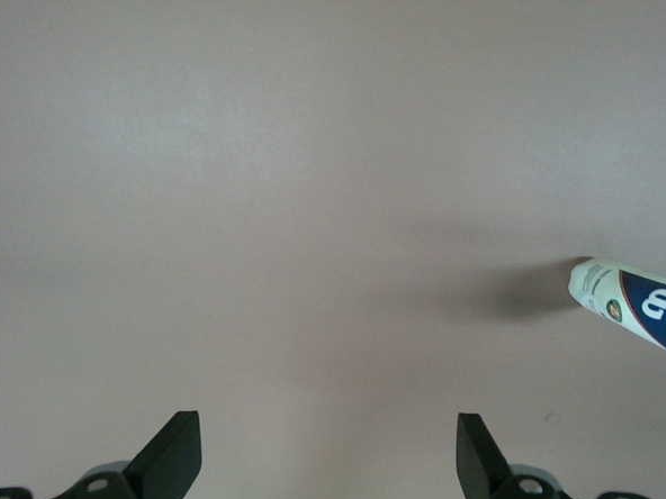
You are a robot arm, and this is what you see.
Q1. how far sideways is the can seen at (645, 309) from the tool tip
Report lengths in centimetres.
A1. Right: 32.2 centimeters.

Q2. how far do the fingers have to go forward to get to the can seen at (645, 309)
Report lengths in centimetres.
A2. 30.3 centimeters.

